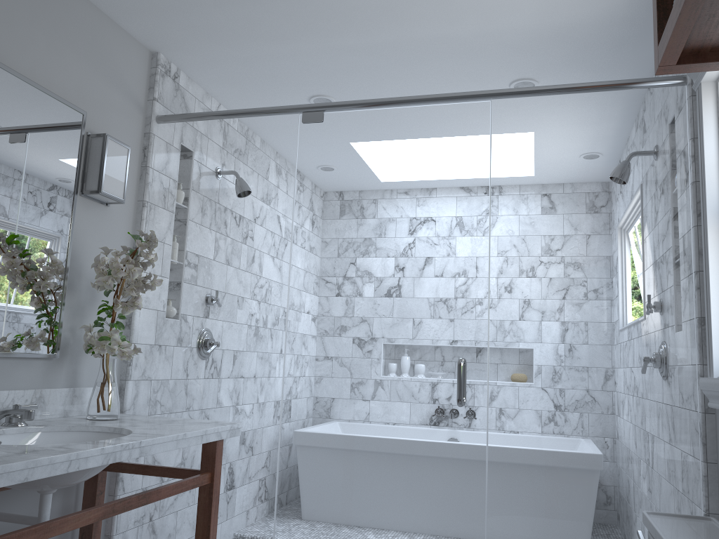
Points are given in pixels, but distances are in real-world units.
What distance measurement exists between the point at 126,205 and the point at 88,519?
1.49 metres

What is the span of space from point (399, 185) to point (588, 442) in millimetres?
3619

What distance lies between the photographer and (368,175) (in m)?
7.54

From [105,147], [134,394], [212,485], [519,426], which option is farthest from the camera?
[519,426]

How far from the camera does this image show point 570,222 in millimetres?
7163

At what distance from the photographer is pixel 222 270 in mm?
6215

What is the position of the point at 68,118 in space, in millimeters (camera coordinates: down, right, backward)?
(-579, -1120, -2396)

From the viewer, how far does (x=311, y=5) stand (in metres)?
2.51

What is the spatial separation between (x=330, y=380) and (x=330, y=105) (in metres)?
4.38

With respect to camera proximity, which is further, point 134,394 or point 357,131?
point 357,131

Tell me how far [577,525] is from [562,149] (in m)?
3.97

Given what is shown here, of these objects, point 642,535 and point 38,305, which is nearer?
point 642,535

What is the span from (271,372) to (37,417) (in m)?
3.88

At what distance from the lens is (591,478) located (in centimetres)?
521

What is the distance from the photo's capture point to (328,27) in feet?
8.77

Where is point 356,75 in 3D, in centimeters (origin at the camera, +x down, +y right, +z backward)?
(-97, -2, -310)

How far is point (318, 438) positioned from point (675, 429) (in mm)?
2902

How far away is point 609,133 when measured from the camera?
684 centimetres

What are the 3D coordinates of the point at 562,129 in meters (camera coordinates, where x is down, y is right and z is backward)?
(-1.54, 2.22, -6.83)

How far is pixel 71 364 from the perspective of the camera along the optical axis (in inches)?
96.5

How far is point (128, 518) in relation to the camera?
487 centimetres

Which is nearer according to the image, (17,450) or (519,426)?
(17,450)

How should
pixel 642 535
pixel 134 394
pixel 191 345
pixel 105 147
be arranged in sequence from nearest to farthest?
pixel 642 535, pixel 105 147, pixel 134 394, pixel 191 345
